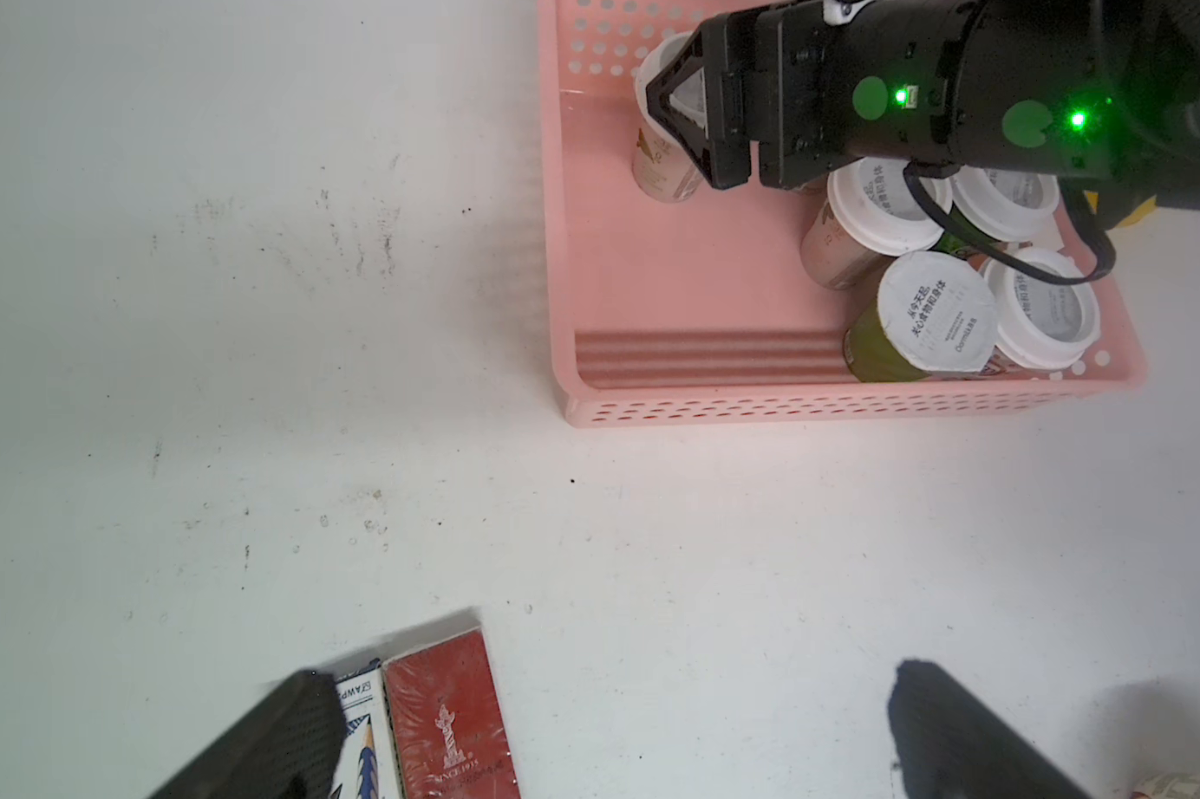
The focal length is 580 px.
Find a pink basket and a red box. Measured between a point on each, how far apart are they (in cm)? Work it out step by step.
Pink basket: at (696, 328), depth ≈ 37.6 cm
Red box: at (442, 697), depth ≈ 27.0 cm
Offset across the image ≈ 21.1 cm
Depth offset = 37.6 - 27.0 = 10.6 cm
Straight-line distance = sqrt(offset across the image^2 + depth offset^2) = sqrt(21.1^2 + 10.6^2) = 23.6 cm
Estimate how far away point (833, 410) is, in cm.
35.3
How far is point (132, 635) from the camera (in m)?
0.27
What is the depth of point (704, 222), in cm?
40.5
